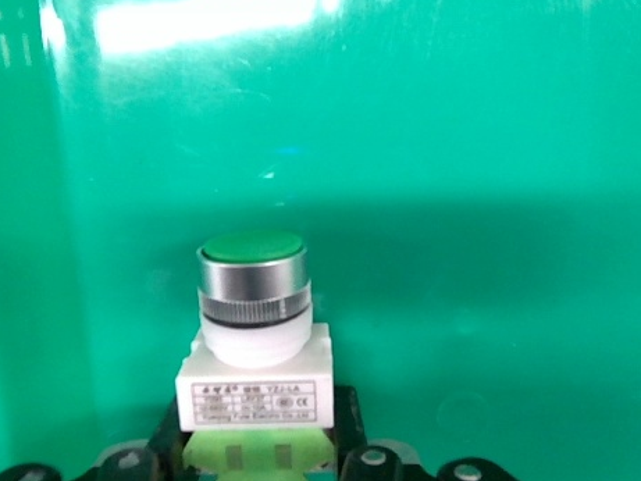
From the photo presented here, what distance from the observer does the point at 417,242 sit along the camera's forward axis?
5.84 inches

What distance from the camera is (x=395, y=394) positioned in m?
0.157

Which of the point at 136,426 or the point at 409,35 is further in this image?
the point at 136,426

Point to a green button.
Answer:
(253, 314)

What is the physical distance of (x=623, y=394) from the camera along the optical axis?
158mm

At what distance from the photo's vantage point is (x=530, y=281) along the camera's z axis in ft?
0.496

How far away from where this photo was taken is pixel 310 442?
0.130 metres

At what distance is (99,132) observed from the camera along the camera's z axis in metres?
0.140

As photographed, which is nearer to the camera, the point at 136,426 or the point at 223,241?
the point at 223,241

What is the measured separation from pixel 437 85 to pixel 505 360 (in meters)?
0.079

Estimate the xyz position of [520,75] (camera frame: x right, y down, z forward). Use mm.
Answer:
(51, -42, 140)

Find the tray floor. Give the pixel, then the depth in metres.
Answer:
(479,106), 0.141 metres

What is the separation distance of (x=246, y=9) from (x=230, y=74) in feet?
0.055

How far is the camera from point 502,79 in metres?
0.140

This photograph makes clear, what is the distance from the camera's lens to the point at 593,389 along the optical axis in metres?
0.158

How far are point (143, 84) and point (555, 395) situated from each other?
14.4 cm

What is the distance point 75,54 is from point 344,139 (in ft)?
0.239

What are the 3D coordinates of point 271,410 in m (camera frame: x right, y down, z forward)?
(-0.012, 0.040, 0.127)
